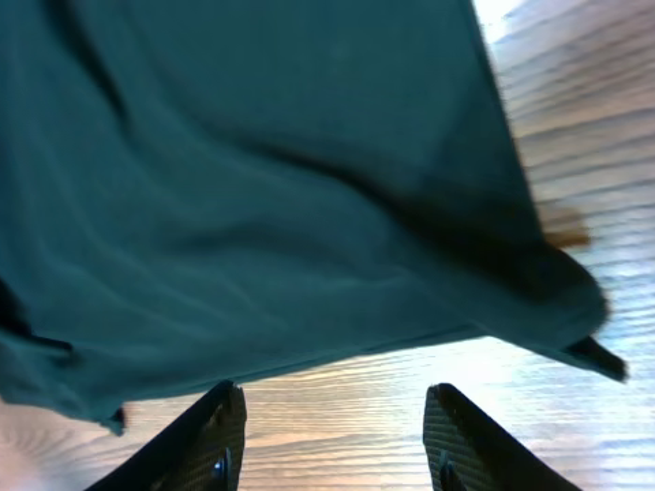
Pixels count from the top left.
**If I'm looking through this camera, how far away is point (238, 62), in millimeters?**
195 millimeters

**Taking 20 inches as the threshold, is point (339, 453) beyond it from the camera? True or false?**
false

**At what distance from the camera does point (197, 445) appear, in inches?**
2.7 inches

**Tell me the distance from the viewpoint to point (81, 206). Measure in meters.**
0.282 meters

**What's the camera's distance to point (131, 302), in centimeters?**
30.9 centimeters

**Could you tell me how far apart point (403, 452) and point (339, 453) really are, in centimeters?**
5.0 centimeters

